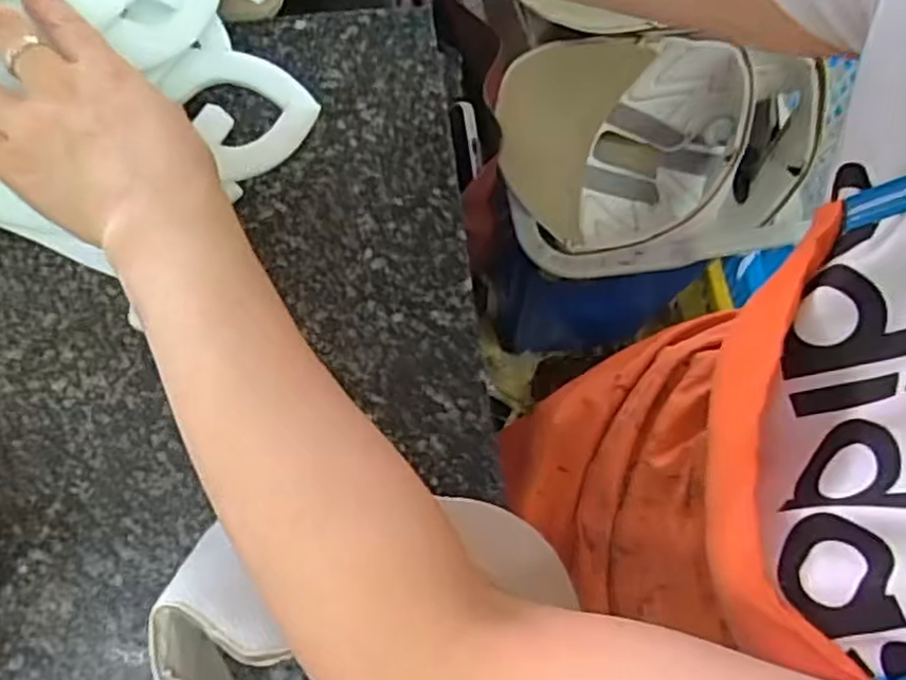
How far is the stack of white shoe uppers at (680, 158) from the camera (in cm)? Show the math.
Opposite edges: (498, 155), (818, 155)
Physical size ≈ 26.8 cm
Size in the image = 818 − 498 = 320 px
Focal length ≈ 760 px
Depth = focal length × physical size / size in the image = 760 × 26.8 / 320 = 63.6 cm
